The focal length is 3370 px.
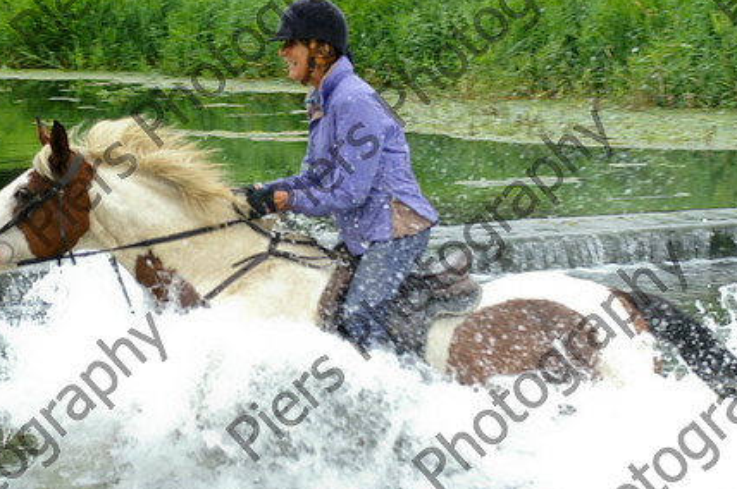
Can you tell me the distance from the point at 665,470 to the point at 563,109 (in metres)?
27.7

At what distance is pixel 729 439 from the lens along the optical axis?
15342 mm

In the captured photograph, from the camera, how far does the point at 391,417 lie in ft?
47.8

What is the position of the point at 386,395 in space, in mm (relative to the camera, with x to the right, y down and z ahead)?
(77, 640, 14332)

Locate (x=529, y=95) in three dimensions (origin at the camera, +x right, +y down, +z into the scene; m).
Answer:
(2.18, -2.02, 45.74)

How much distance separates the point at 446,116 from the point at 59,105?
23.1 feet

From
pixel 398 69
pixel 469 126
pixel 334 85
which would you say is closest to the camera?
pixel 334 85

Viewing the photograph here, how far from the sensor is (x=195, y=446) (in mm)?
14749

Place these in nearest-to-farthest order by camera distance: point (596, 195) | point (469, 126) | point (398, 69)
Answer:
1. point (596, 195)
2. point (469, 126)
3. point (398, 69)

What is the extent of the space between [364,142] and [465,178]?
63.0ft

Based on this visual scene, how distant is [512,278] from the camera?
14.6 m

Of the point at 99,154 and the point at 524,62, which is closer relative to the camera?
the point at 99,154

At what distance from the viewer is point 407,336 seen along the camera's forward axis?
46.1 feet

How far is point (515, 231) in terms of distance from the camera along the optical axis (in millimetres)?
26003

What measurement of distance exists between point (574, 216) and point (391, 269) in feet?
48.2

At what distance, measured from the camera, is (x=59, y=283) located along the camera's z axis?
64.5 feet

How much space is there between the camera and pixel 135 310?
1563 cm

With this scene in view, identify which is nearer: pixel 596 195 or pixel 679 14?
pixel 596 195

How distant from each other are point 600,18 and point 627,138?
7594 millimetres

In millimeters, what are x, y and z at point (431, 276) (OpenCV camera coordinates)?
(263, 134, 14145)

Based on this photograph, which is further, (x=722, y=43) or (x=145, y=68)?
(x=145, y=68)

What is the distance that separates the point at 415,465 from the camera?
15026 millimetres

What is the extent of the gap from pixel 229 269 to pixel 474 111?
29.1 meters
